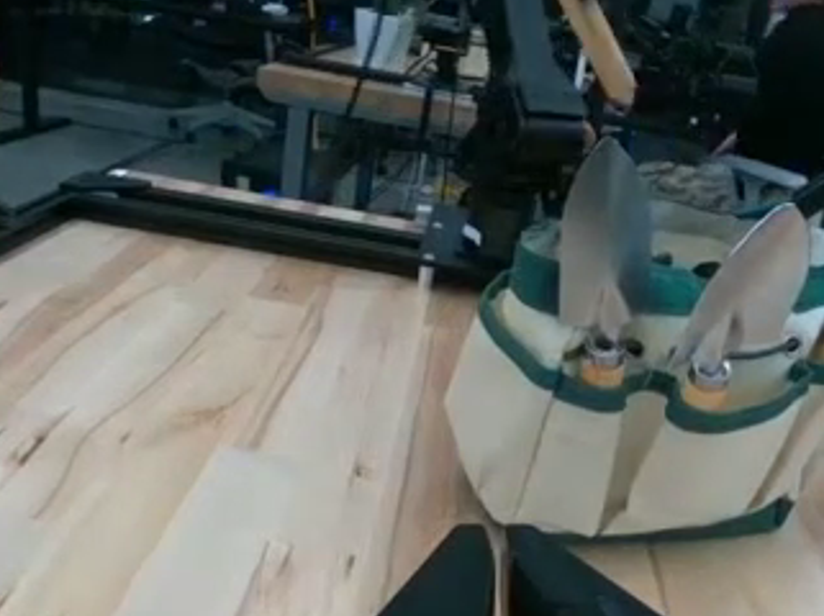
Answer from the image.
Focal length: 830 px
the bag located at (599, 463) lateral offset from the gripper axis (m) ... 0.066 to the right
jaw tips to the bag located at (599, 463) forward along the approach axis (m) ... 0.243
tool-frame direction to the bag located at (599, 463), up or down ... down
